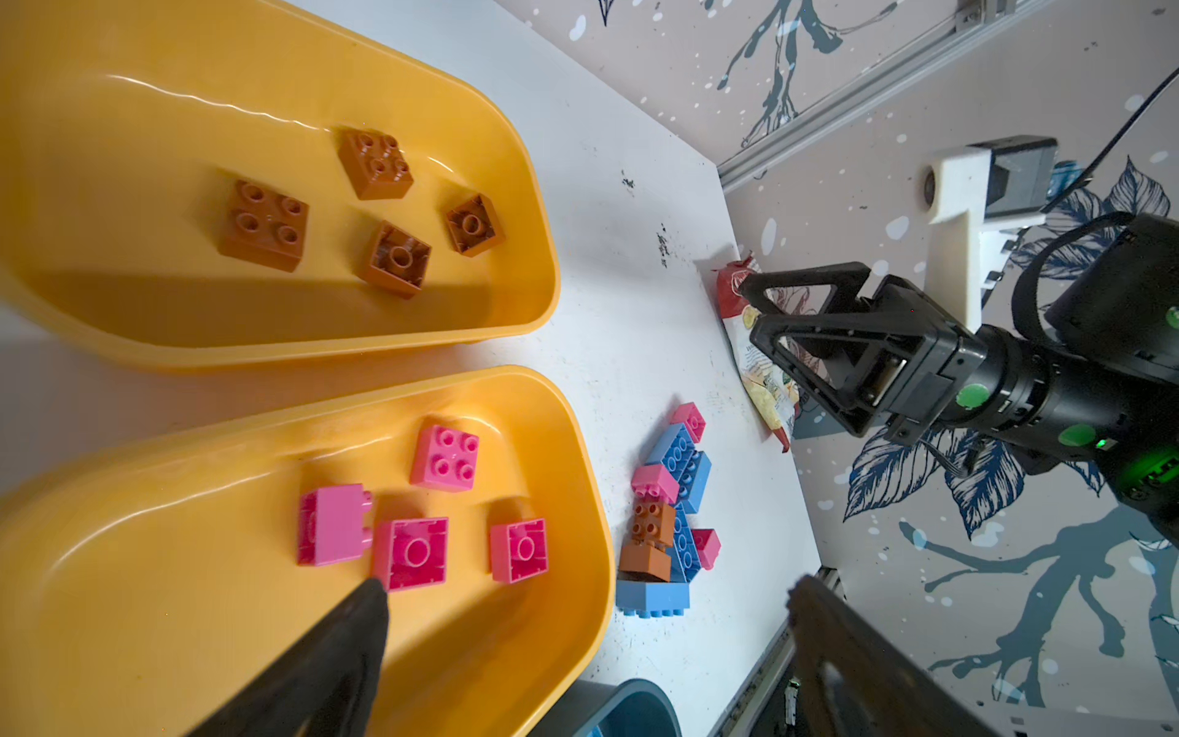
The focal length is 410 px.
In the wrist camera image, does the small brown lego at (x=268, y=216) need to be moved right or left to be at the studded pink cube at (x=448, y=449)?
Right
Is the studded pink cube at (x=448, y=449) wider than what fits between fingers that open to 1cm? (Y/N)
Y
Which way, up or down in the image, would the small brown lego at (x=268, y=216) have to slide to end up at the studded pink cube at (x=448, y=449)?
Down
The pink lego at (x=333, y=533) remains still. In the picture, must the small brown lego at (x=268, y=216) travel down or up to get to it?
Down
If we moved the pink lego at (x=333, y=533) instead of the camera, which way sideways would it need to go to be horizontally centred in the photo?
Right
